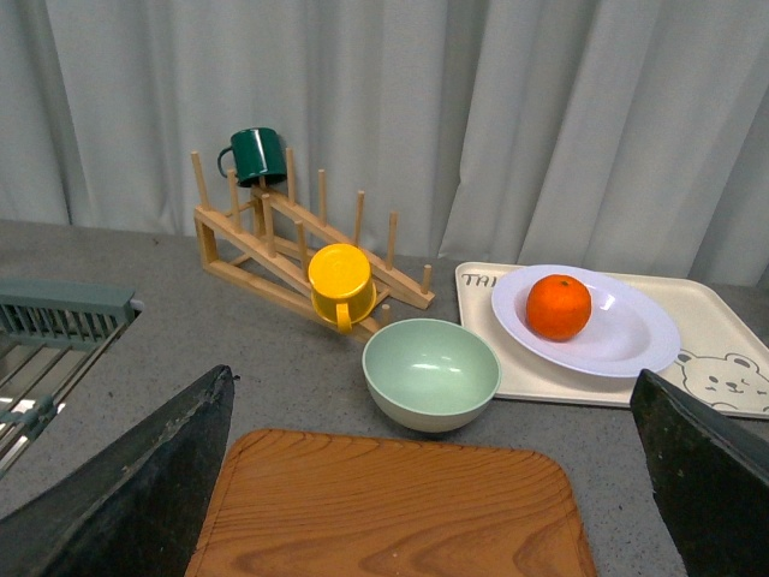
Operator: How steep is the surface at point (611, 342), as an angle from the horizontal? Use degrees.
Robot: 1
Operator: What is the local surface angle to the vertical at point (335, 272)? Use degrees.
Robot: 56
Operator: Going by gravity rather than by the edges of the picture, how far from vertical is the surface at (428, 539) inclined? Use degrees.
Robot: 90
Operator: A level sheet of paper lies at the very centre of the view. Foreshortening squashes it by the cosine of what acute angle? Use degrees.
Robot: 58
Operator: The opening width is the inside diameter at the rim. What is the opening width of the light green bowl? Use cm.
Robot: 13
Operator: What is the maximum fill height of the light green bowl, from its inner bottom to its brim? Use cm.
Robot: 5
